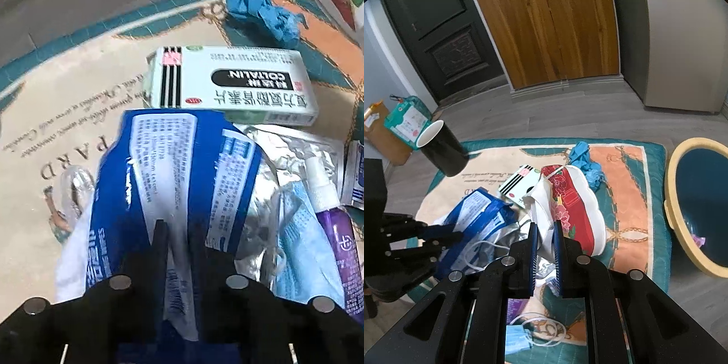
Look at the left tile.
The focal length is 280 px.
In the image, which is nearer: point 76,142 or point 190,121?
point 190,121

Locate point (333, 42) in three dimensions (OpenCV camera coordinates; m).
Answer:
(0.160, -0.144, 0.231)

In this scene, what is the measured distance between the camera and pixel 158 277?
8.7cm

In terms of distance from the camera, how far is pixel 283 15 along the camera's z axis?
198 mm

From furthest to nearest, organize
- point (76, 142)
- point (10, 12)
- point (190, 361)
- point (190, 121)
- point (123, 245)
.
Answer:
point (10, 12) → point (76, 142) → point (190, 121) → point (123, 245) → point (190, 361)

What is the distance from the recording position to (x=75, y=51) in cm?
23.3

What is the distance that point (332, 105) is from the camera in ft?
0.701

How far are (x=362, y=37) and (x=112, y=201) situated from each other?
150mm

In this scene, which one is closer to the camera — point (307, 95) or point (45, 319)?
point (45, 319)

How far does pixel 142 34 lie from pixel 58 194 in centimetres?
16.8

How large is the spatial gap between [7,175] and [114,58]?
0.469 ft

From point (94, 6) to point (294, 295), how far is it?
0.724 m

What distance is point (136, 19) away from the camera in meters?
0.241

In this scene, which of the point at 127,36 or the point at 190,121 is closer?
the point at 190,121

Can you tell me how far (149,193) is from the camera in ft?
0.438

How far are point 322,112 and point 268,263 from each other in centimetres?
14.5

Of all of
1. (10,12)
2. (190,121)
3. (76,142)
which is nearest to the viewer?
(190,121)

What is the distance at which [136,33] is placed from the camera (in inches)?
9.35

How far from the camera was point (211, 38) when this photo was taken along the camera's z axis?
23.7 centimetres

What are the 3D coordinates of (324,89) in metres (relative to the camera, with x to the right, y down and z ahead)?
(0.131, -0.083, 0.218)

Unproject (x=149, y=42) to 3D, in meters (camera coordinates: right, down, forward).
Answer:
(-0.030, -0.131, 0.235)

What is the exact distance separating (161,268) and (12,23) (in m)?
0.831

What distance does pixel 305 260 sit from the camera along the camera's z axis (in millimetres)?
141
